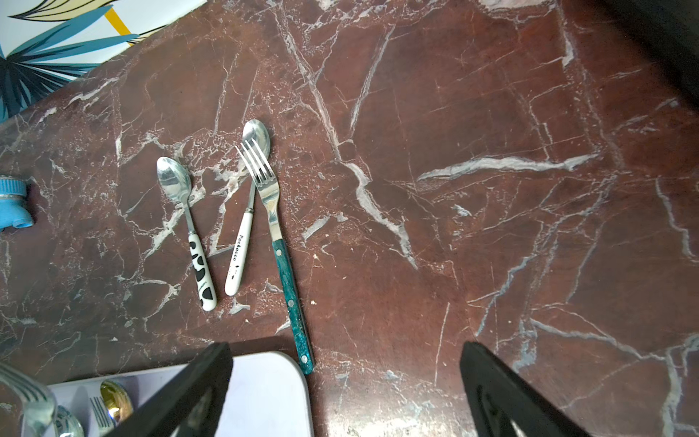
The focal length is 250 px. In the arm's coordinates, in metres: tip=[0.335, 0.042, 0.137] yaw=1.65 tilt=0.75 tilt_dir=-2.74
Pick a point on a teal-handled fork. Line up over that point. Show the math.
Teal-handled fork: at (258, 166)
Where the gripper would land: (386, 313)
Error right in the image ≈ -0.132 m
Error up in the image ≈ 0.137 m
Image right, in the arm's axes = (cos(yaw), sin(yaw)) = (cos(1.65), sin(1.65)) = (-0.079, 0.997)
Image up, in the arm's axes = (-sin(yaw), cos(yaw)) = (-0.997, -0.079)
Move = error right · image right + error up · image up = -0.132 · (-0.079, 0.997) + 0.137 · (-0.997, -0.079) = (-0.126, -0.142) m
New position = tip + move = (0.335, 0.042) + (-0.126, -0.142) = (0.209, -0.100) m
Distance to move = √((-0.126)² + (-0.142)²) = 0.190 m
Lined up already (within 0.02 m)? 0.190 ≥ 0.02, so no
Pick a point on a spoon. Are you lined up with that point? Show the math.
Spoon: at (173, 176)
Where the gripper would land: (386, 313)
Error right in the image ≈ -0.240 m
Error up in the image ≈ 0.133 m
Image right, in the arm's axes = (cos(yaw), sin(yaw)) = (cos(1.65), sin(1.65)) = (-0.079, 0.997)
Image up, in the arm's axes = (-sin(yaw), cos(yaw)) = (-0.997, -0.079)
Move = error right · image right + error up · image up = -0.240 · (-0.079, 0.997) + 0.133 · (-0.997, -0.079) = (-0.114, -0.250) m
New position = tip + move = (0.335, 0.042) + (-0.114, -0.250) = (0.221, -0.208) m
Distance to move = √((-0.114)² + (-0.250)²) = 0.275 m
Lined up (within 0.02 m)? 0.275 ≥ 0.02, so no
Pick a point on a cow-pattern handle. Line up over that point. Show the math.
Cow-pattern handle: at (205, 284)
Where the gripper would land: (386, 313)
Error right in the image ≈ -0.186 m
Error up in the image ≈ 0.021 m
Image right, in the arm's axes = (cos(yaw), sin(yaw)) = (cos(1.65), sin(1.65)) = (-0.079, 0.997)
Image up, in the arm's axes = (-sin(yaw), cos(yaw)) = (-0.997, -0.079)
Move = error right · image right + error up · image up = -0.186 · (-0.079, 0.997) + 0.021 · (-0.997, -0.079) = (-0.006, -0.187) m
New position = tip + move = (0.335, 0.042) + (-0.006, -0.187) = (0.329, -0.145) m
Distance to move = √((-0.006)² + (-0.187)²) = 0.187 m
Lined up already (within 0.02 m)? 0.187 ≥ 0.02, so no
